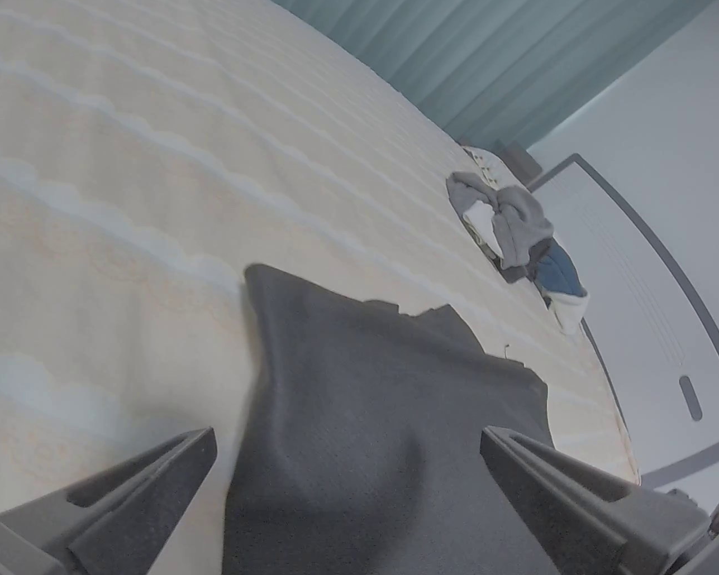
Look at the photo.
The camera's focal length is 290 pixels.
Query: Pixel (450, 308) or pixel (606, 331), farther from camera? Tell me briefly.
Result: Probably pixel (606, 331).
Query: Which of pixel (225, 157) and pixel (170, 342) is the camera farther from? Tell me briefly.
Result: Pixel (225, 157) is the farther one.
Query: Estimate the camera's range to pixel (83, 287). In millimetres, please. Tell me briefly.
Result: Around 83 mm.
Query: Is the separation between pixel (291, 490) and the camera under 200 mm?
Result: Yep
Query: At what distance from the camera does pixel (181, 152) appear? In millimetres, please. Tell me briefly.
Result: The camera is 150 mm from pixel (181, 152).
